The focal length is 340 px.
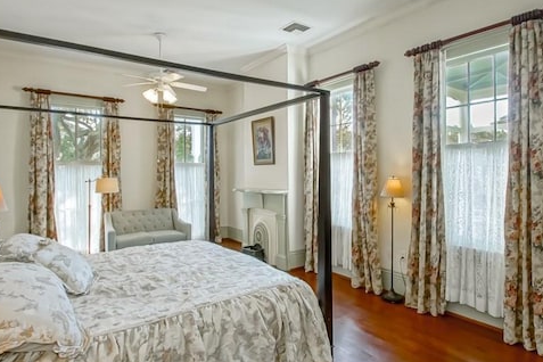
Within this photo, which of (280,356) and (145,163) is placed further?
(145,163)

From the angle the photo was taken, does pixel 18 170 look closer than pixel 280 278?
No

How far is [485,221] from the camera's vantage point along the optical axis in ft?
9.66

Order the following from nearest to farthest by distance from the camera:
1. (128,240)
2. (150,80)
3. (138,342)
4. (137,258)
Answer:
1. (138,342)
2. (137,258)
3. (150,80)
4. (128,240)

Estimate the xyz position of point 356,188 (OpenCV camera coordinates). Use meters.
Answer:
(1.03, 0.08, 4.03)

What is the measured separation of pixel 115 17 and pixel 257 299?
344 centimetres

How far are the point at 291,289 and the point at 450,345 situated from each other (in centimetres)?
160

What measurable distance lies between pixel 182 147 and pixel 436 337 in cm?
494

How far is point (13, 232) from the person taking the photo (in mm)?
4981

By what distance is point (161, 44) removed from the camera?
15.0 ft

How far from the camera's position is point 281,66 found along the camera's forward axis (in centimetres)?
480

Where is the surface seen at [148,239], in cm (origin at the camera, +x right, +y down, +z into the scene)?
(-175, 83, 510)

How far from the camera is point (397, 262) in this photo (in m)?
3.73

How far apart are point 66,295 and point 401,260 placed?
10.1 feet

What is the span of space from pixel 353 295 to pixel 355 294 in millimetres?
48

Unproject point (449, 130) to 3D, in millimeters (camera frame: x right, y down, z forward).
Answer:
(1746, -499, 3212)

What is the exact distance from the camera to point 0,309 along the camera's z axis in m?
1.46

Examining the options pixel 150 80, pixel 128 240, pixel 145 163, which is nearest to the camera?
pixel 150 80

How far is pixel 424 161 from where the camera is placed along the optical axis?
128 inches

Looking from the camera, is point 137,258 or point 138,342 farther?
point 137,258

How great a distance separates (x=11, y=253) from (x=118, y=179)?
11.8 feet

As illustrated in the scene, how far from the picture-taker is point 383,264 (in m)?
3.90

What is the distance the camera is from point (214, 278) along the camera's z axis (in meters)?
2.30
